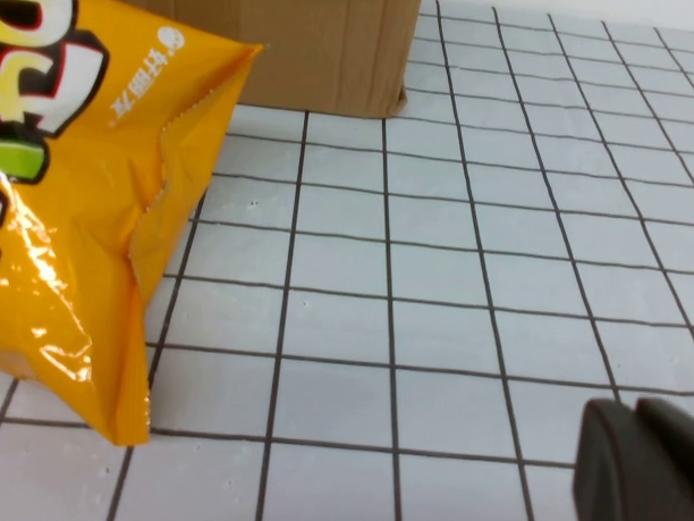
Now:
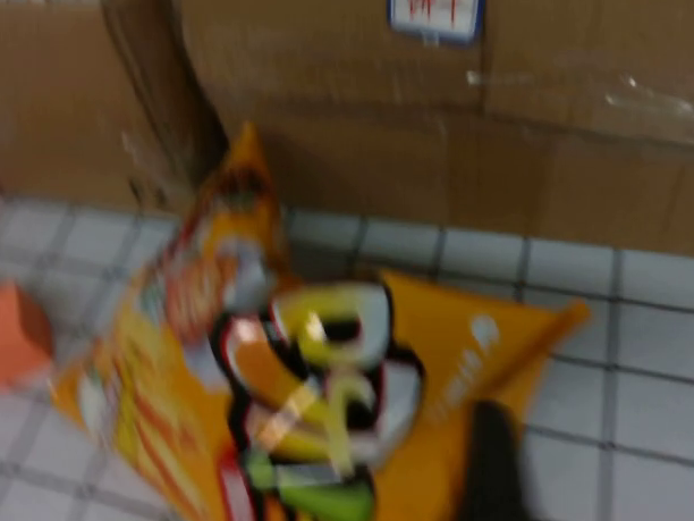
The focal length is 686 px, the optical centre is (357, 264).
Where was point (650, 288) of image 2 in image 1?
[332, 136]
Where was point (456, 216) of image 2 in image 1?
hidden
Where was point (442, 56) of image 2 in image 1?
out of view
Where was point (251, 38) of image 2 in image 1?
out of view
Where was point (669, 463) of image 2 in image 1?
[345, 241]
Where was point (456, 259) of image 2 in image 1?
hidden
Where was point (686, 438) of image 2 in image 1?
[359, 226]
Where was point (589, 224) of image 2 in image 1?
[279, 75]
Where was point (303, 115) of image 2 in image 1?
out of view
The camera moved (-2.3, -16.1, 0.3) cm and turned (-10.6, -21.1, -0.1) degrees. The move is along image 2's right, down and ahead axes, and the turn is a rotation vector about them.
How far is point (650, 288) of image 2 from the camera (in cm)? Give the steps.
Same point in image 1: (332, 136)
Lens distortion: small
Without the rotation = (332, 136) rotated by (10.6, 21.1, 0.1) degrees = (601, -15)
Parallax in y = -15 - 288 = -303 px
Pixels from centre = -15 - 264 = -279 px
Depth = (focal length * move down - pixels from centre * move ahead) / parallax = (686 * (-16.1) - (-279) * 0.3) / (-303) = (-11044.6 - (-83.7)) / (-303) = -10960.9 / (-303) = 36.2 cm
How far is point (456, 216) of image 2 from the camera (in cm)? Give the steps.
Same point in image 1: hidden, so can't triangulate
Estimated depth ~ 38.6 cm
